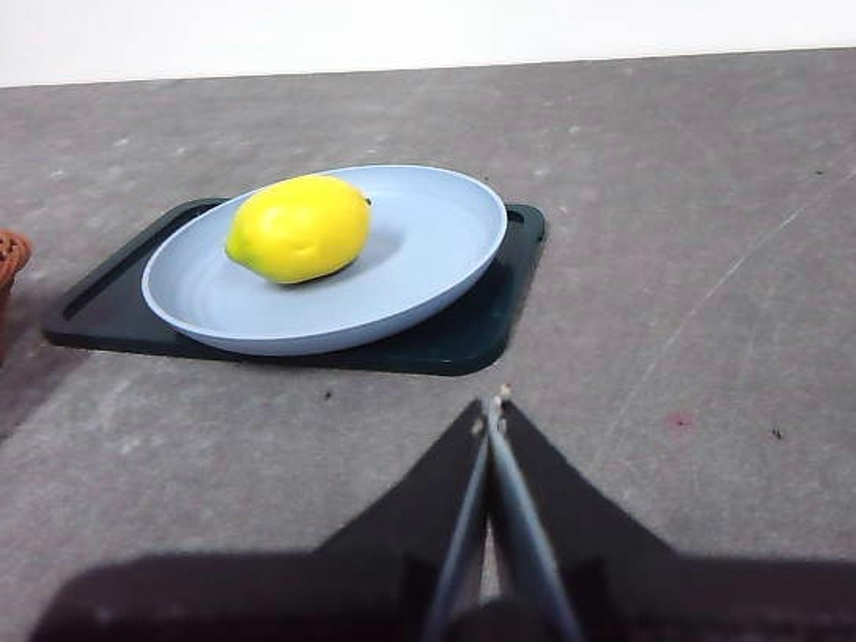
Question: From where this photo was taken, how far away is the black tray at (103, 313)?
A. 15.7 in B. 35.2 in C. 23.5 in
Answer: A

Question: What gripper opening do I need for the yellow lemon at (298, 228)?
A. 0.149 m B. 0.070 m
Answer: B

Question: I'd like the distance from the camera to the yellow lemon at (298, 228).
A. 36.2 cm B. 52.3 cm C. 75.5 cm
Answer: A

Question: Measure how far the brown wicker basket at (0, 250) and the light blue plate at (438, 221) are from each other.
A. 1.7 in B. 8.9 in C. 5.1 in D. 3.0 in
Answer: B

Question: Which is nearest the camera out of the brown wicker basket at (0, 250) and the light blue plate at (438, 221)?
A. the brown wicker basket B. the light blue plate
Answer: A

